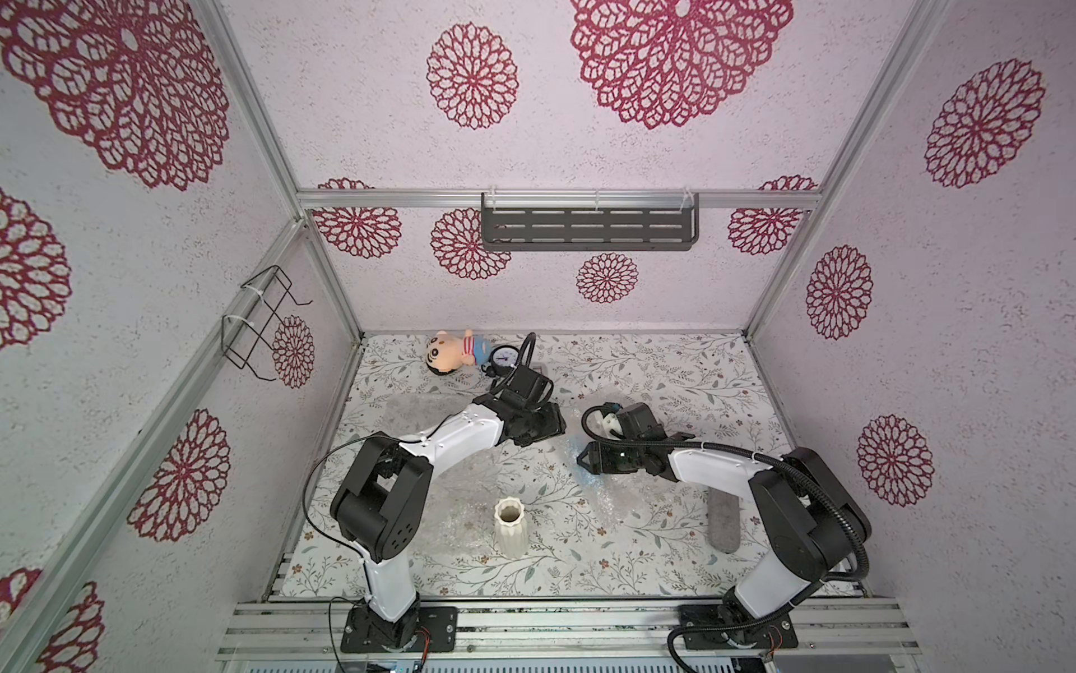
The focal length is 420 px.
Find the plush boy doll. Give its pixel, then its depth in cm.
(444, 353), 108.9 cm
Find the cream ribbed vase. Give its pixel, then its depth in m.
(511, 536), 0.732 m
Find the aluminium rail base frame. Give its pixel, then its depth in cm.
(254, 629), 76.8 cm
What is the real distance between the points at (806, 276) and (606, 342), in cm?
52.8
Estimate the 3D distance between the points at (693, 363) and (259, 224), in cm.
109.5
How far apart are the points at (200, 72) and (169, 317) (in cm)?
42.1
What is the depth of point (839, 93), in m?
0.81
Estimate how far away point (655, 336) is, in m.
1.24
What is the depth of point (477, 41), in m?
0.74
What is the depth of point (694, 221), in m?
0.94
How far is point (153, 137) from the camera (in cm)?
60.8
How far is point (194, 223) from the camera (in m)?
0.68
